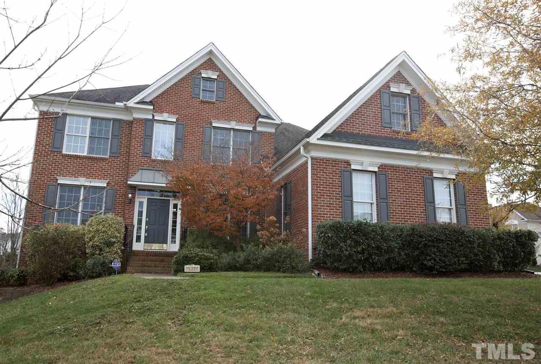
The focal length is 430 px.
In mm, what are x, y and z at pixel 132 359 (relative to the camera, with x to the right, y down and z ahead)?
(-1912, 2462, 5938)

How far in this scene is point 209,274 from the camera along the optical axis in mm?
11188

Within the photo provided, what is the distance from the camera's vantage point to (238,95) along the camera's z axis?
1820 centimetres

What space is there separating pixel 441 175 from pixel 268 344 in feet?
34.3

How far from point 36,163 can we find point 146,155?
3907 mm

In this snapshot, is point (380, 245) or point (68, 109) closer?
point (380, 245)

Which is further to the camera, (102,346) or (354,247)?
(354,247)

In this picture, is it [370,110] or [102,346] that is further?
[370,110]

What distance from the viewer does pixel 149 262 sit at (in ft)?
48.0

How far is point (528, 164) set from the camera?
788 cm

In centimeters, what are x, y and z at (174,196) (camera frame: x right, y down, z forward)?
(-372, 55, 1658)

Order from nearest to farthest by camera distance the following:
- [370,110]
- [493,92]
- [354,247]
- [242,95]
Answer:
[493,92] → [354,247] → [370,110] → [242,95]

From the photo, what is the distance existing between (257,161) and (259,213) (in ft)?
6.93

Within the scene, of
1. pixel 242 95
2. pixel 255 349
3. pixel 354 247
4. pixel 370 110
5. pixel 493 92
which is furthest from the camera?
pixel 242 95

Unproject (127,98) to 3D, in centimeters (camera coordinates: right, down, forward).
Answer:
(-594, -346, 1778)

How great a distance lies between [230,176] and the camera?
13664 millimetres

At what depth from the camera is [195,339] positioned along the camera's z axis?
6.48 m

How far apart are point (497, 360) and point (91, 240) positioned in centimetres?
1194

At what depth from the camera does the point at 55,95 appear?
53.2 ft

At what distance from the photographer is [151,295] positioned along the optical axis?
29.2ft

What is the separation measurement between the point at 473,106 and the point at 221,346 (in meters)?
6.86

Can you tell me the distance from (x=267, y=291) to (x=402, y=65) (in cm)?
1029

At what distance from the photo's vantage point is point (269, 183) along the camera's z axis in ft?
45.7
